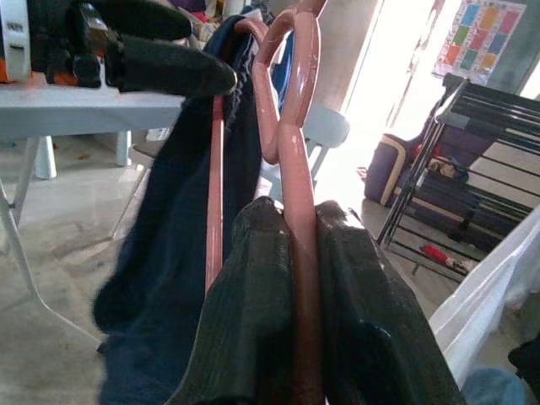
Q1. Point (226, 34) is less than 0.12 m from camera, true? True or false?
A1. false

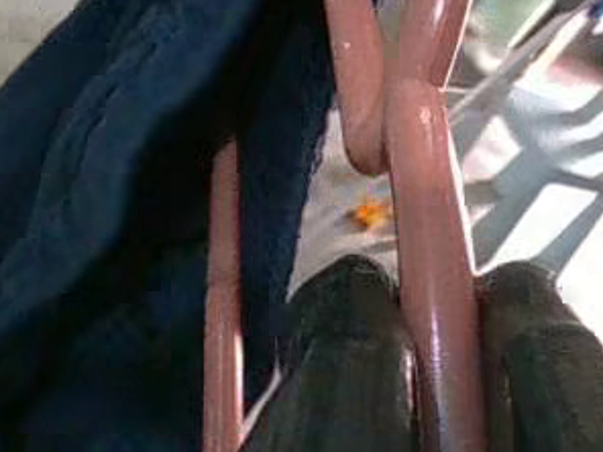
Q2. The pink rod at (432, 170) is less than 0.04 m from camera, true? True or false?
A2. false

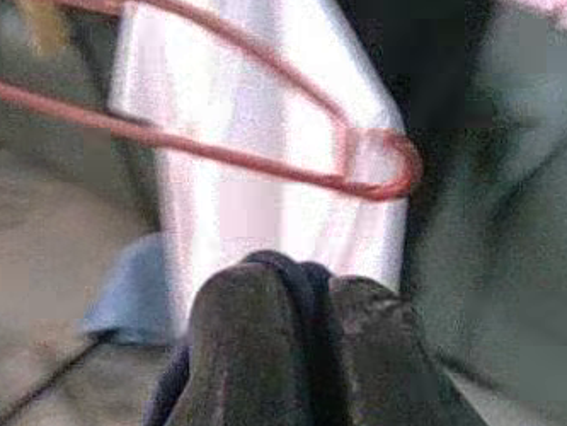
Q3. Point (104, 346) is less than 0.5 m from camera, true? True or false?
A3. false

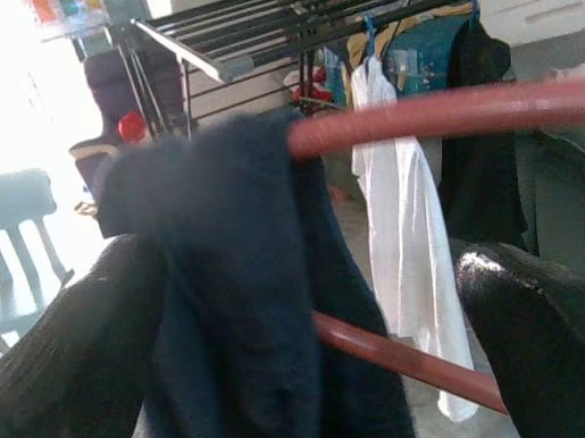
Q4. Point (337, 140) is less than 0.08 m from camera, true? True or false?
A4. false

